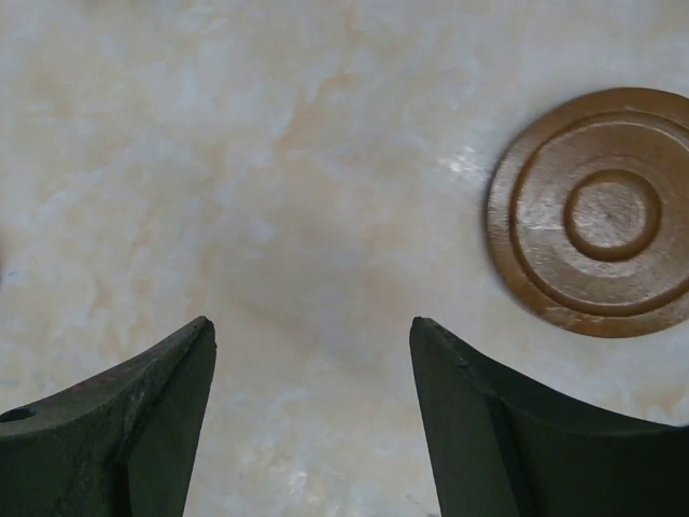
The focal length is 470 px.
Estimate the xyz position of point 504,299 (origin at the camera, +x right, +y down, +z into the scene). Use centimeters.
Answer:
(7.7, 2.0, 22.6)

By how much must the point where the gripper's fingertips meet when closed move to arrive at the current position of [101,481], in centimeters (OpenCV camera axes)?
(-2.8, 1.3, -7.9)

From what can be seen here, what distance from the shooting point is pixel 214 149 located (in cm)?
23.9

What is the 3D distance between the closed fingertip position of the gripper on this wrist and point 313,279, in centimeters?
9.0

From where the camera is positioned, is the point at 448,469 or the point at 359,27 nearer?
the point at 448,469

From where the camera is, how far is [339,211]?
233 mm

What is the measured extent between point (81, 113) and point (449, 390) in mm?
244

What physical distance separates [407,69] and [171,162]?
0.423ft

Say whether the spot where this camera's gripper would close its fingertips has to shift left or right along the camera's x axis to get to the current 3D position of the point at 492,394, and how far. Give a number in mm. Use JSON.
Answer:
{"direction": "right", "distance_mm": 36}

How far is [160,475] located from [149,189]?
0.183 meters

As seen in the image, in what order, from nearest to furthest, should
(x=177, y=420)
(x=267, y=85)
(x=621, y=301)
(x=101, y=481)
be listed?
(x=101, y=481) < (x=177, y=420) < (x=621, y=301) < (x=267, y=85)

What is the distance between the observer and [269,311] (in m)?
0.242

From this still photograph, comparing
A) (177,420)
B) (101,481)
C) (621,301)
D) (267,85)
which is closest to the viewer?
(101,481)

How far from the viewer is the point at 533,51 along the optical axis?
21.5cm

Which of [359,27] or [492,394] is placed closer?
[492,394]

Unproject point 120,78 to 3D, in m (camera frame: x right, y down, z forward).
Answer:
(-0.119, -0.096, 0.242)

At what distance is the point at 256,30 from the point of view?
0.231 m

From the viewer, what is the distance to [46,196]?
0.833ft

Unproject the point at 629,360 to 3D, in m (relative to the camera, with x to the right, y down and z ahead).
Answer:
(0.133, 0.048, 0.221)

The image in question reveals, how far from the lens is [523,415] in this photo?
0.073 m

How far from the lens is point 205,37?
23.4 centimetres

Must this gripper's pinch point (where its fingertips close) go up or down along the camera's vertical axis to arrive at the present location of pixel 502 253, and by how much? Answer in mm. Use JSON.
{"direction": "up", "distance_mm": 24}

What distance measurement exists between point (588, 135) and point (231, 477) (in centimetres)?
24.8

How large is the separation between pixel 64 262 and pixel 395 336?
7.44 inches

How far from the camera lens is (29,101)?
250mm

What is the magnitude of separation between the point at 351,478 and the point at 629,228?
7.16 inches
